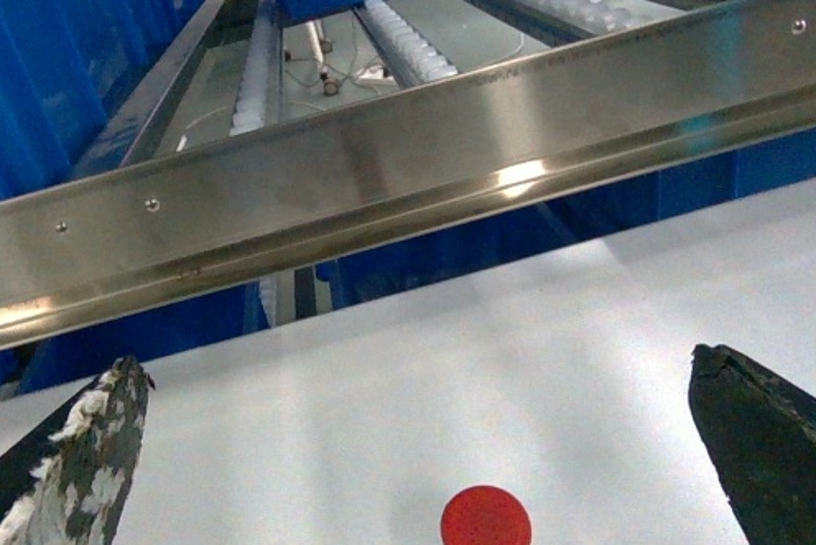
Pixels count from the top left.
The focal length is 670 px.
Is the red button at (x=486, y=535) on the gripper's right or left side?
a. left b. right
b
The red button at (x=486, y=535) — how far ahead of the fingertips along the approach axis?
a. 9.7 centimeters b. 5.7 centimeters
a
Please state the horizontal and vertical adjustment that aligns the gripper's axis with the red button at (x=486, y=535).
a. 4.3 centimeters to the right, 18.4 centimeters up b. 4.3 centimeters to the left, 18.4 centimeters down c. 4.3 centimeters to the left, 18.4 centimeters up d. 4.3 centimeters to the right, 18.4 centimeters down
d
